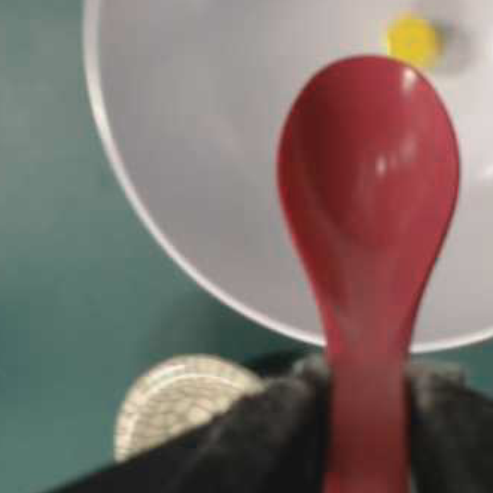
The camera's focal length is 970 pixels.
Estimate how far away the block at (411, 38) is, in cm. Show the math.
True span ≈ 1.7 cm
Endpoints: (388, 28), (441, 51)
Apparent span = sqrt((441 - 388)^2 + (51 - 28)^2) = 58 px
Distance = focal length * true span / apparent span = 970 * 1.7 / 58 = 28.4 cm
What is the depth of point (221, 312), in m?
0.323
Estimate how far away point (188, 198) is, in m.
0.253
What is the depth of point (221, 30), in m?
0.270
